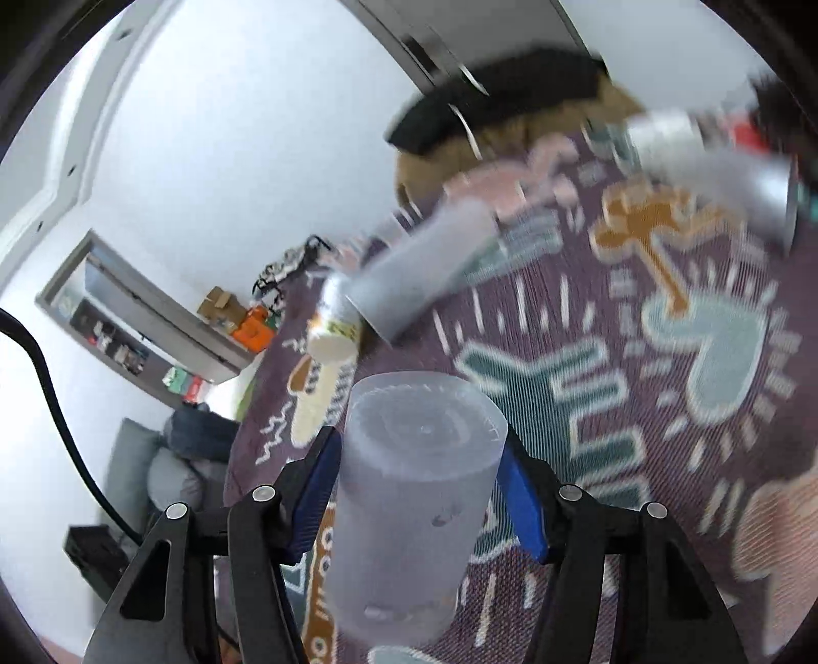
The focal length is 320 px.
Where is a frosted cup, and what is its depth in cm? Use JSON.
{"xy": [410, 275], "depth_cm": 31.4}
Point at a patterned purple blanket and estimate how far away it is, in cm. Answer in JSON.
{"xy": [645, 347], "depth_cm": 18.5}
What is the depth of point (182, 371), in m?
2.937
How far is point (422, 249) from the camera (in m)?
0.319
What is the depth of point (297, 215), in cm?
174.6
